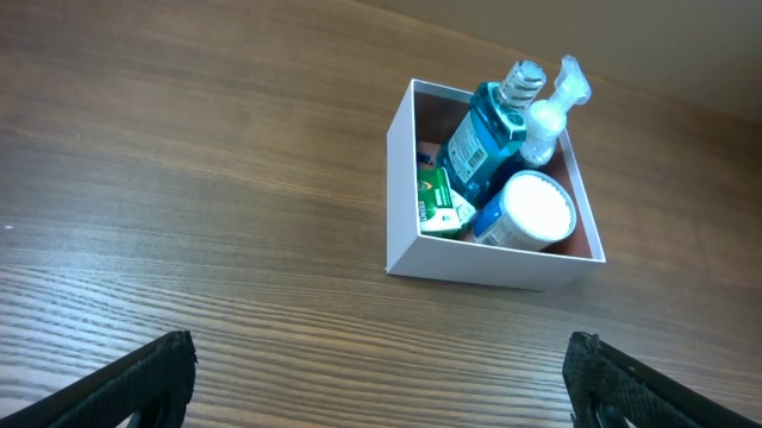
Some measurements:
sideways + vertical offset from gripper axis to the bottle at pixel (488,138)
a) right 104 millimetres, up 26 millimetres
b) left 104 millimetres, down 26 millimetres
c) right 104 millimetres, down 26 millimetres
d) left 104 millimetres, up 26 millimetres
c
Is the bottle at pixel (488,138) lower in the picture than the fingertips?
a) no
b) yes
a
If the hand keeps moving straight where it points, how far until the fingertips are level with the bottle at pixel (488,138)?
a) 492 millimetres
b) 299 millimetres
b
